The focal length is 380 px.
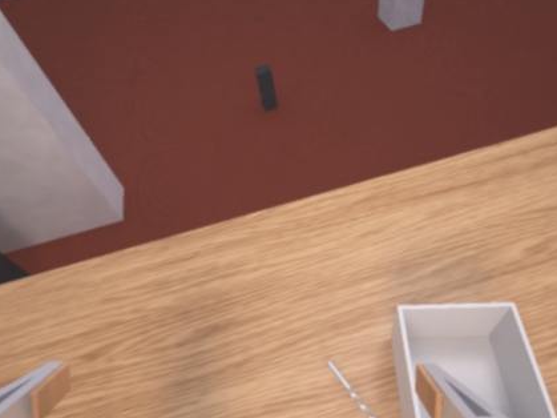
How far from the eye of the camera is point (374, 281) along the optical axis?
45.4 cm

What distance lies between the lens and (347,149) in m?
1.81

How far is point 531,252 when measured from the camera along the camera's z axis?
0.45 m

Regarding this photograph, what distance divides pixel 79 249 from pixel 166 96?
3.543 feet

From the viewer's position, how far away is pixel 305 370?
1.323ft

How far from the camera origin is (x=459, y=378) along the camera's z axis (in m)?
0.37

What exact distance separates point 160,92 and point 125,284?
6.802ft

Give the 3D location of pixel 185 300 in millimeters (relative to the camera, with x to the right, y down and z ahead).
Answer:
(-115, 113, 475)

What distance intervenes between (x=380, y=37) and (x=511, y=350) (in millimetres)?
2400

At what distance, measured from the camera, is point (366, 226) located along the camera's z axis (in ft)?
1.65

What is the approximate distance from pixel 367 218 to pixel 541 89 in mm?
1912

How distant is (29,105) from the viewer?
1.24 meters

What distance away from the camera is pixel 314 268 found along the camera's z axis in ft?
1.56

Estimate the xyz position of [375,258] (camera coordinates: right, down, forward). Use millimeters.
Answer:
(121, 62, 472)
